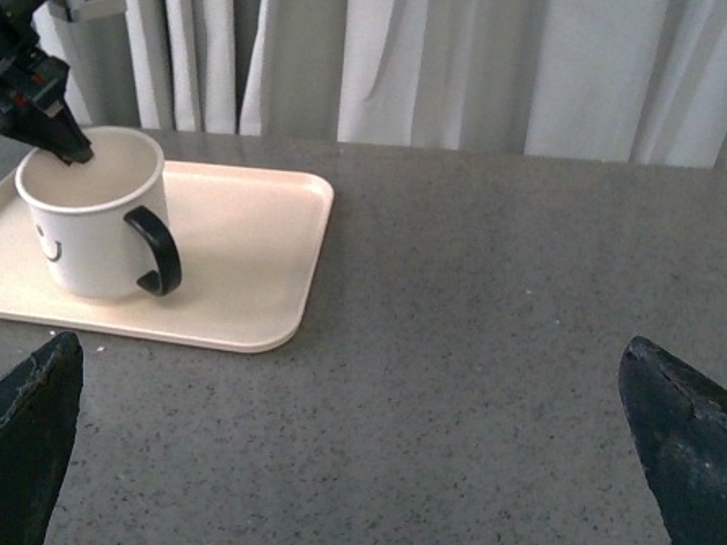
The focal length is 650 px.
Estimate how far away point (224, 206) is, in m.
0.588
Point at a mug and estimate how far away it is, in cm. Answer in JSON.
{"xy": [96, 209], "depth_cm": 40.6}
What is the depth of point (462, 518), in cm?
33.2
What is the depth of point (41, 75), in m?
0.387
